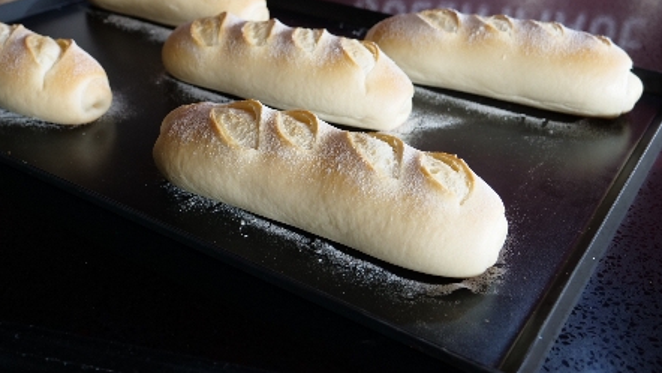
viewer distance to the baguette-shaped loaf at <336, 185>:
57.5 cm
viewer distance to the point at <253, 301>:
55.5 cm
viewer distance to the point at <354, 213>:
56.5 cm
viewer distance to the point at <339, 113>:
71.6 cm
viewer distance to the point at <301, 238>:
58.7 cm
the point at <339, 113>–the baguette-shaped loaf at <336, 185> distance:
15.0 cm
